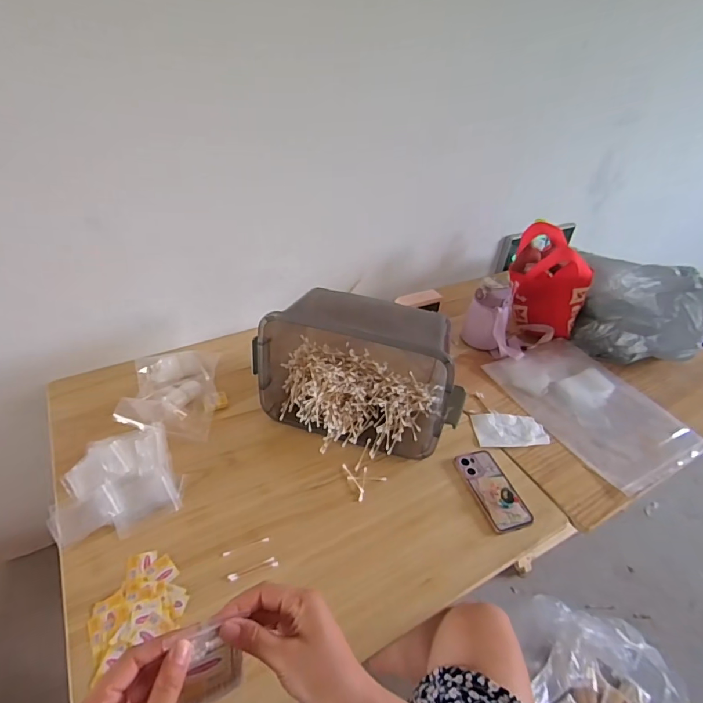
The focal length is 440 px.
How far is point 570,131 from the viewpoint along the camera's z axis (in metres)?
1.66

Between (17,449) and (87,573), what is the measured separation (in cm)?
50.7

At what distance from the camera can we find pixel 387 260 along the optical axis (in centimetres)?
133.0

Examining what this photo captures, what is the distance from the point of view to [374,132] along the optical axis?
1155mm

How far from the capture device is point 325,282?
4.020ft

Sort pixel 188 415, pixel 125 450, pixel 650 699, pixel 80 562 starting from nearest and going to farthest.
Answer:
pixel 80 562 → pixel 125 450 → pixel 188 415 → pixel 650 699

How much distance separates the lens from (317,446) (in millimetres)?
870

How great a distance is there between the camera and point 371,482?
832 millimetres

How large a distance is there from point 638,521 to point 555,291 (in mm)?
844

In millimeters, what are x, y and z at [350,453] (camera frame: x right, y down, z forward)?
(-2, 201, 870)

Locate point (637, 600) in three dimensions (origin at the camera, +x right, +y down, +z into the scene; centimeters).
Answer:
(81.2, 70.7, 125.8)

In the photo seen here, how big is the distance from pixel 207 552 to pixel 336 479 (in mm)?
249

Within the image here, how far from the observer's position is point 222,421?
91.5 cm

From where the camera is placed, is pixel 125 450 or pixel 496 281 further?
pixel 496 281

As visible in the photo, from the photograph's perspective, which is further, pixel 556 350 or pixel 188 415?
pixel 556 350

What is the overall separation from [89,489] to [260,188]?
748 mm

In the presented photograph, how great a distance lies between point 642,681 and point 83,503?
1.29 meters

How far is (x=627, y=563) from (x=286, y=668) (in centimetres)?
136.5

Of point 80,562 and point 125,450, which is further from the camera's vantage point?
point 125,450

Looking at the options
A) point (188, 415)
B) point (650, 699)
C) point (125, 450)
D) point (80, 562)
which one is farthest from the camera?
point (650, 699)

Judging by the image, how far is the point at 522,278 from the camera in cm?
122.8

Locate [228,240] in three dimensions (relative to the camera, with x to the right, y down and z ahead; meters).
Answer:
(-0.294, -0.266, 1.061)

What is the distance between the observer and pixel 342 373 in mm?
946
